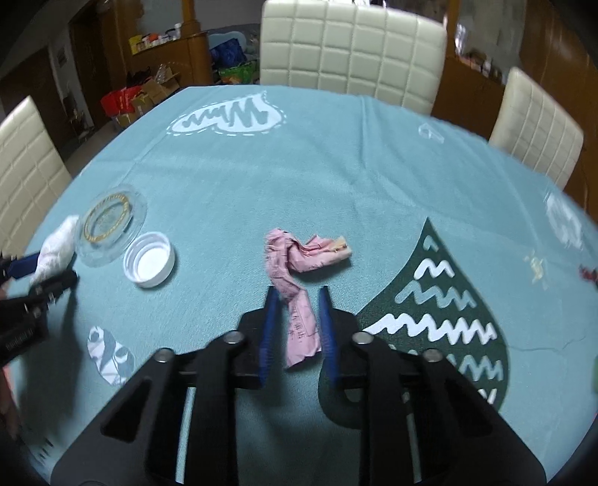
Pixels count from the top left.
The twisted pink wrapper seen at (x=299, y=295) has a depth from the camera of 109 mm.
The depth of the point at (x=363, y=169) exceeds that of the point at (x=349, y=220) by 37 mm.
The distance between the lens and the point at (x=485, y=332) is 116 mm.
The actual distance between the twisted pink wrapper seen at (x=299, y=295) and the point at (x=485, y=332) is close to 141 mm.
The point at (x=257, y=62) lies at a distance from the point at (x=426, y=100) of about 2767 mm.
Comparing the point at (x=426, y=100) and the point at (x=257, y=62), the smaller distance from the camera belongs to the point at (x=426, y=100).
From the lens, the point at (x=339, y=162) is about 209 mm away.
